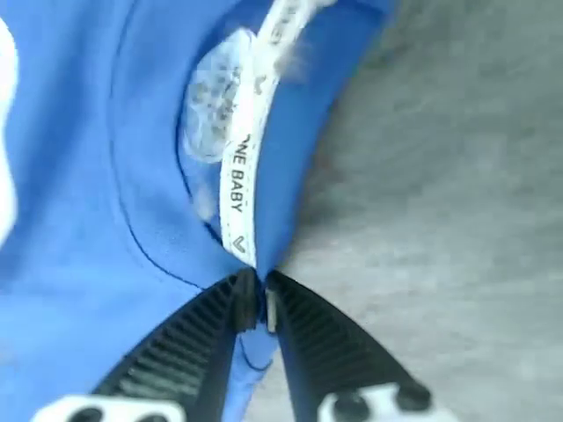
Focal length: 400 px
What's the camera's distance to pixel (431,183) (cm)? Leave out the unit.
12.4
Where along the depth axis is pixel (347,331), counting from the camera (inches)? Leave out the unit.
3.9
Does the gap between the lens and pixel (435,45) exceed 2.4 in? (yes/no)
yes
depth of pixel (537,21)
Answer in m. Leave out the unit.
0.106
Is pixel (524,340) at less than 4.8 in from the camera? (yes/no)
no
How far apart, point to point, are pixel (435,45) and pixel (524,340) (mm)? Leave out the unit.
122
